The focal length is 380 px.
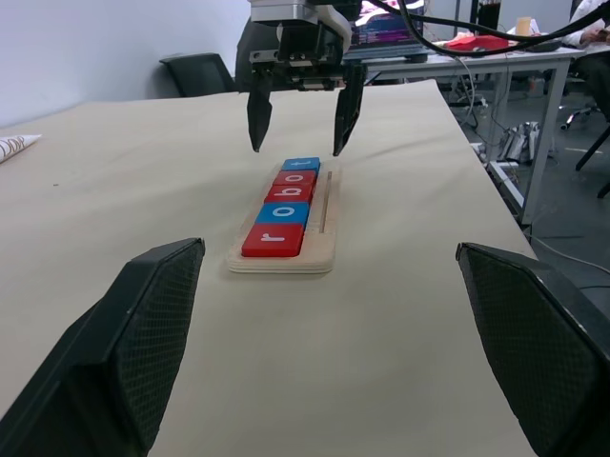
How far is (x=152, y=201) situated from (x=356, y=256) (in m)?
0.207

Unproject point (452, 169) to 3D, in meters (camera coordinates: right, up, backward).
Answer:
(0.135, 0.056, -0.343)

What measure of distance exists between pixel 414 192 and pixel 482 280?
0.739 ft

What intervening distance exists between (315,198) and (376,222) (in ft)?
0.189

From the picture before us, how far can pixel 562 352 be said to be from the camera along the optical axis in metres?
0.062

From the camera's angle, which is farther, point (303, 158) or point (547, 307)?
point (303, 158)

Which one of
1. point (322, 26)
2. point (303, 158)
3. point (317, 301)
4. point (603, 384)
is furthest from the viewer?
point (303, 158)

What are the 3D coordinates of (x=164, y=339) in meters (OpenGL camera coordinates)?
(-0.028, -0.022, -0.074)

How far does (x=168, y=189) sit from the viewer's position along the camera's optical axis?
0.362 metres

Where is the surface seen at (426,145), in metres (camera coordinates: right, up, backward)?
(0.131, 0.093, -0.405)

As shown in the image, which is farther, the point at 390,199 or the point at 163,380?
the point at 390,199

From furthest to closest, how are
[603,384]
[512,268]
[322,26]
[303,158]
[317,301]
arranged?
[303,158]
[322,26]
[317,301]
[512,268]
[603,384]

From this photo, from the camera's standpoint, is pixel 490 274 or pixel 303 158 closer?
pixel 490 274

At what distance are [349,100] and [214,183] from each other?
14.8 cm

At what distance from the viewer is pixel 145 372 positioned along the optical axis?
0.218 feet

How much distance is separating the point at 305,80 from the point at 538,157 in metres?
1.230

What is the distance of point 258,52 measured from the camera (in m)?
0.316

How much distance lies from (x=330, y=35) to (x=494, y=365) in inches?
10.86

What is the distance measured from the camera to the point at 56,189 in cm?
39.6

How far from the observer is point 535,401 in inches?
2.71

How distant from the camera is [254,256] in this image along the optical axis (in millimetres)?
236

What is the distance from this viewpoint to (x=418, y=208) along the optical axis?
283 millimetres

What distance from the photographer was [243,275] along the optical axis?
231mm
